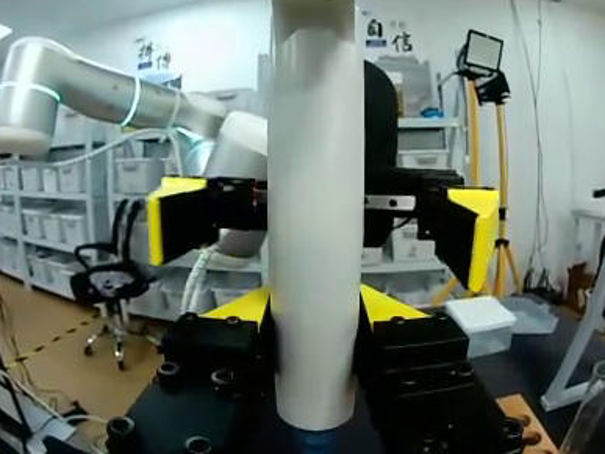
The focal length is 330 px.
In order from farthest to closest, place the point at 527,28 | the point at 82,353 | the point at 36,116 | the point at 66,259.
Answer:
the point at 66,259 → the point at 527,28 → the point at 82,353 → the point at 36,116

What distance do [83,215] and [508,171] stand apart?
327.5 centimetres

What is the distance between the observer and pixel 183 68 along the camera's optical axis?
7.760 feet

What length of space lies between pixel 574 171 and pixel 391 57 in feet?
6.072

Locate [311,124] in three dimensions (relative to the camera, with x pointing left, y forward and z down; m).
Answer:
(-0.002, 0.074, -0.024)

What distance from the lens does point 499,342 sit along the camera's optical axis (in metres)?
0.489

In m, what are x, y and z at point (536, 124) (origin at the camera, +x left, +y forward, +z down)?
(-1.867, 2.045, -0.732)

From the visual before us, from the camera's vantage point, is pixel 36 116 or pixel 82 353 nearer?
pixel 36 116

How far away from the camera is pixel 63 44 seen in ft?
8.268

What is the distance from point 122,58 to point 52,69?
275.4 centimetres

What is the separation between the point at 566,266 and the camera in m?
2.166

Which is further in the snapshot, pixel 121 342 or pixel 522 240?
pixel 522 240

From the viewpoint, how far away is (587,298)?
1612 mm

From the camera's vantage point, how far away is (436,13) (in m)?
2.029

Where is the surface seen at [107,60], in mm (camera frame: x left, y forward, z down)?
(1916, 2462, -1490)

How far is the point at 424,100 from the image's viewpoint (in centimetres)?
215.5

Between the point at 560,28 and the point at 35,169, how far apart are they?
489.4 cm

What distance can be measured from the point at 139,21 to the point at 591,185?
4398 mm

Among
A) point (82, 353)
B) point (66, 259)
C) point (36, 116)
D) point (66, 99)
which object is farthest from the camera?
point (66, 259)

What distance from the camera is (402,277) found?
211.1 cm

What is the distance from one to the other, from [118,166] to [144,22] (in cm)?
149.8

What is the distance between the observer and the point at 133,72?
243.7 cm

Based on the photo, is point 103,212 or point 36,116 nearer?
point 36,116
